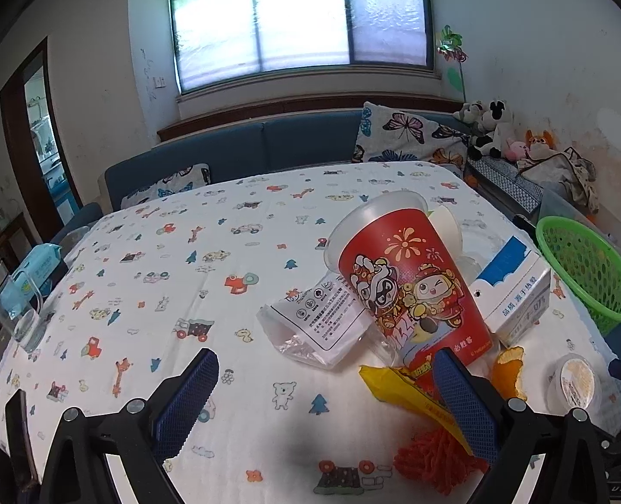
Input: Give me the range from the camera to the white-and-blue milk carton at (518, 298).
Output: approx. 13.4 centimetres
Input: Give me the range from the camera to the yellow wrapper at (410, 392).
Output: approx. 12.8 centimetres
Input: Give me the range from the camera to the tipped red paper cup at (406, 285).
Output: approx. 14.4 centimetres
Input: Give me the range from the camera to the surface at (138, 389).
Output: approx. 20.5 centimetres
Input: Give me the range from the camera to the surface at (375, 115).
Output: approx. 115.7 centimetres
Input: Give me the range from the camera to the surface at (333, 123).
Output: approx. 122.6 centimetres
